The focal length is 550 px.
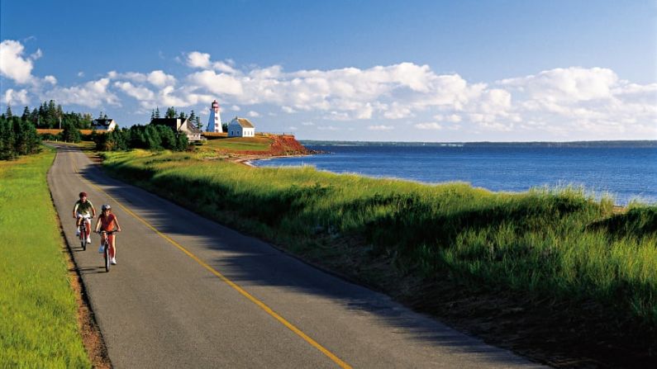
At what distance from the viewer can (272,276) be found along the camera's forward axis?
15.3 meters

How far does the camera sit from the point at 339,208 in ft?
72.6

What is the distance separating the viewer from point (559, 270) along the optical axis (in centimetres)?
1173

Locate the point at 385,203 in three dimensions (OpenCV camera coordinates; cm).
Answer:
(217, 72, 2102)

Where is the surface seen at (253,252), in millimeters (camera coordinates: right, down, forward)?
(-2615, 2357, 19203)

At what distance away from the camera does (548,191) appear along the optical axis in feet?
59.0

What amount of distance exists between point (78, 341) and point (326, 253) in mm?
9584

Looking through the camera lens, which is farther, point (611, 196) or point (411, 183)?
point (411, 183)

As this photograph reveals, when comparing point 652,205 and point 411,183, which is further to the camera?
point 411,183

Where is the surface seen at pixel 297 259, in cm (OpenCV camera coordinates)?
(-100, 245, 1800)

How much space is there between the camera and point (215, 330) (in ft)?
34.6

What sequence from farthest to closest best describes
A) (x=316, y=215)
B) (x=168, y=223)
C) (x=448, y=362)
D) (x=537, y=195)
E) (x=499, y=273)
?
(x=168, y=223), (x=316, y=215), (x=537, y=195), (x=499, y=273), (x=448, y=362)

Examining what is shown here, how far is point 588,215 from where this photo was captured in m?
15.3

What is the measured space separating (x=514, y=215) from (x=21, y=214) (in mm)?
24201

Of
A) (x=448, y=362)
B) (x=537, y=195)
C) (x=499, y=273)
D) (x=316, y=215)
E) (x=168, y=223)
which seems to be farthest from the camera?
(x=168, y=223)

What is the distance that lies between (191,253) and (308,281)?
19.0ft

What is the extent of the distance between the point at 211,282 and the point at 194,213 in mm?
17082

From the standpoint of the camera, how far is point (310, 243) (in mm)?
19531

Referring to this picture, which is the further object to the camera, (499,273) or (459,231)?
(459,231)

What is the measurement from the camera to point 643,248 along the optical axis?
37.9ft

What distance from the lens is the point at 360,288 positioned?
14211mm

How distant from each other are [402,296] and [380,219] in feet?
19.3

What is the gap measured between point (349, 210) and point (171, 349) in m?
12.2
